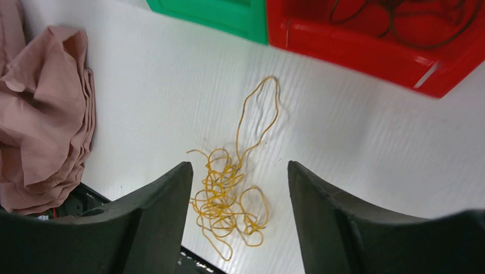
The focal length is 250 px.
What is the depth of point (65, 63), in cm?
32.7
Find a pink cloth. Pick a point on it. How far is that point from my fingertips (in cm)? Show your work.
Where the fingertips would meet: pixel (238, 165), depth ≈ 15.0 cm
Pink cloth: pixel (46, 80), depth ≈ 34.6 cm
Forward = object depth − fingertip depth = 34.6 − 15.0 = 19.6 cm
Right of the fingertips ≈ -27.5 cm
Down from the fingertips ≈ -9.8 cm
Distance = √(forward² + right² + down²) = √(19.6² + (-27.5)² + (-9.8)²) = 35.2 cm
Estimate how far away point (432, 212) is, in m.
0.191
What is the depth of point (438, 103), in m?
0.176
